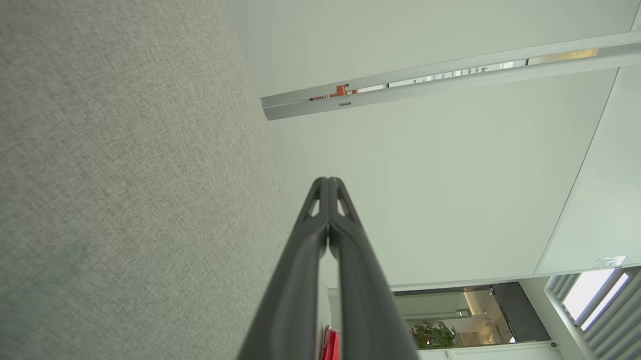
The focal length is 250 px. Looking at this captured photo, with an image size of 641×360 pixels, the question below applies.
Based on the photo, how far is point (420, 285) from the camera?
1.19m

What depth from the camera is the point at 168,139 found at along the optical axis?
19.2 cm

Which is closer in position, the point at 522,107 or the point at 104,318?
the point at 104,318

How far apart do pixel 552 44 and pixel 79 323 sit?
0.94 metres

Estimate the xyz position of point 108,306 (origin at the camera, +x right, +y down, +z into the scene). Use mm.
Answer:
(-127, 80, 137)

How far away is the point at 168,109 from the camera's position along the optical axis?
7.70 inches

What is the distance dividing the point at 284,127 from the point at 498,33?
62.4 cm

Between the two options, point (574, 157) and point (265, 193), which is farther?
point (574, 157)

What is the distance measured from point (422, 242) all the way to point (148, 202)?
106.9 cm

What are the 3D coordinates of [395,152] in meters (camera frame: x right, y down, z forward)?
(0.244, -0.063, 0.805)

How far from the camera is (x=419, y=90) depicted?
2.266 ft

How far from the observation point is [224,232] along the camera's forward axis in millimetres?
246

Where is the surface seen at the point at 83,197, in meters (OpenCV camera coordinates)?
(-0.134, 0.015, 0.131)

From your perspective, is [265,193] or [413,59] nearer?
[265,193]

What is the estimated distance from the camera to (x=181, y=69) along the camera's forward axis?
0.22m

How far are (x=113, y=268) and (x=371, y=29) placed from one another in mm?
683

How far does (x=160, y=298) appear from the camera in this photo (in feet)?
0.56

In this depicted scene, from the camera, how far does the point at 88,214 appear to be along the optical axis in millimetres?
132

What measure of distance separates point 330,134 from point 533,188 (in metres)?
0.74

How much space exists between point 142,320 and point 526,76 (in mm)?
886

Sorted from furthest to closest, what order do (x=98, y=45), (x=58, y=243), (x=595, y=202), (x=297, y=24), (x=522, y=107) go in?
(x=595, y=202), (x=522, y=107), (x=297, y=24), (x=98, y=45), (x=58, y=243)

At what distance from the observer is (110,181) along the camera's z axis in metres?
0.15

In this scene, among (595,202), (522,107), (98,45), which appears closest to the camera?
(98,45)
